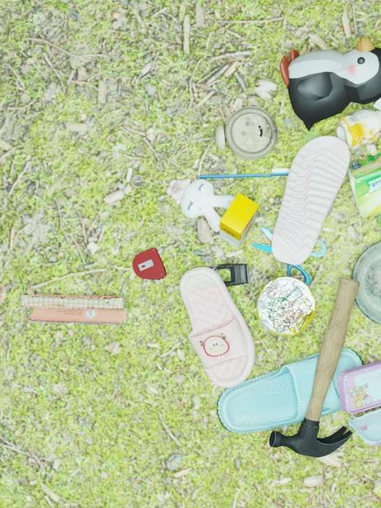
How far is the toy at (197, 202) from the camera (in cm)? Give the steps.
Edges: (167, 188), (220, 218)
Real span parallel to the image plane ≈ 11.1 cm
Span in pixels = √((220 − 167)² + (218 − 188)²) = 61 px
Focal length ≈ 650 px
Depth = focal length × real span ÷ span in pixels = 650 × 11.1 ÷ 61 = 118.3 cm
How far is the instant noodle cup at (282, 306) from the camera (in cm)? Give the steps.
Edges: (286, 276), (286, 335)
Real span parallel to the image plane ≈ 10.3 cm
Span in pixels = 335 − 276 = 59 px
Depth = focal length × real span ÷ span in pixels = 650 × 10.3 ÷ 59 = 113.5 cm
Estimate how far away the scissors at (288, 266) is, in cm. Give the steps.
Edges: (261, 227), (321, 257)
Real span parallel to the image plane ≈ 12.1 cm
Span in pixels = √((321 − 261)² + (257 − 227)²) = 67 px
Depth = focal length × real span ÷ span in pixels = 650 × 12.1 ÷ 67 = 117.4 cm
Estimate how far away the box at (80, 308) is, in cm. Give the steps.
Edges: (24, 307), (126, 310)
Real span parallel to the image plane ≈ 18.1 cm
Span in pixels = √((126 − 24)² + (310 − 307)²) = 102 px
Depth = focal length × real span ÷ span in pixels = 650 × 18.1 ÷ 102 = 115.3 cm
